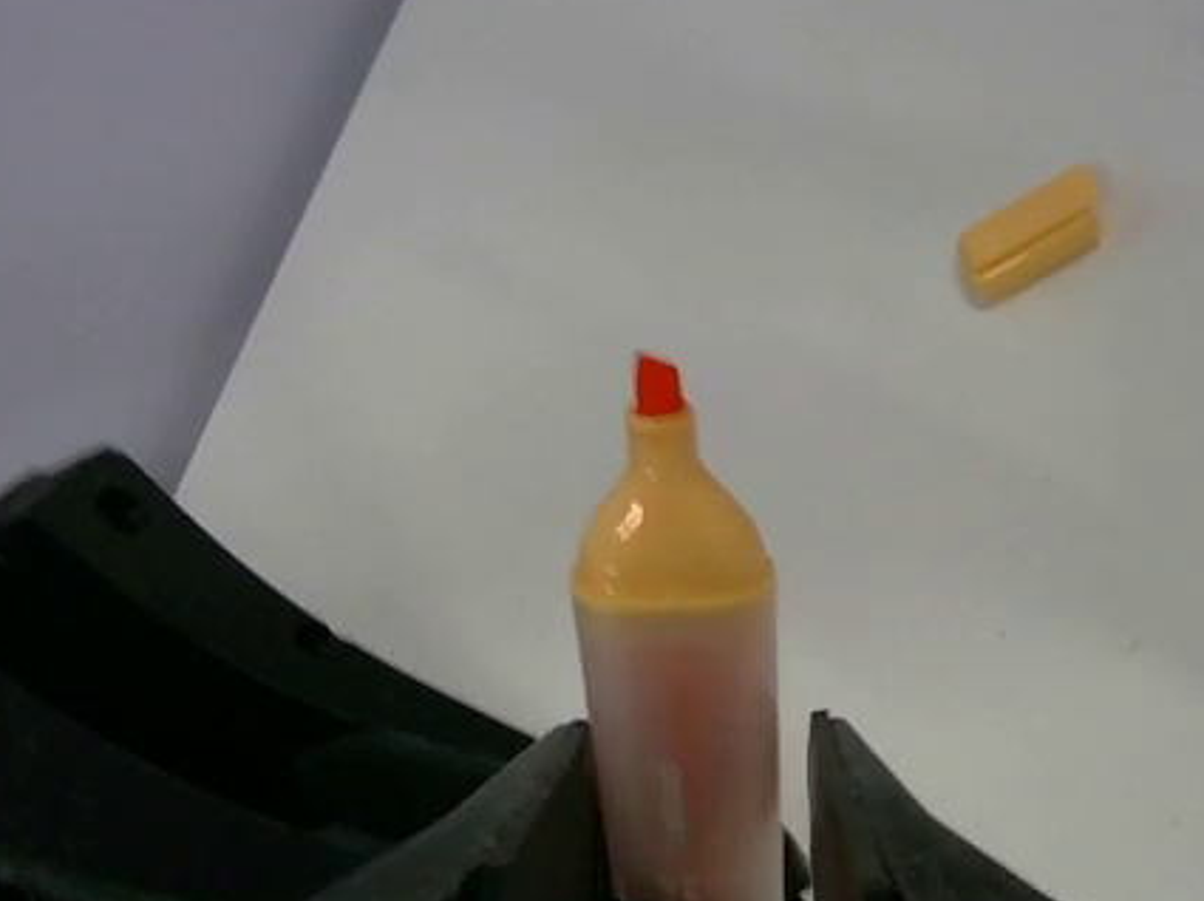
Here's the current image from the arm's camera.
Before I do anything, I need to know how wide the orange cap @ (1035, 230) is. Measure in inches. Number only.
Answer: 0.9
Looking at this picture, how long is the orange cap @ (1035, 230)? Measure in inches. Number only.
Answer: 1.7
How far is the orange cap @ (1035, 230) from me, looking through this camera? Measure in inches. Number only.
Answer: 12.7
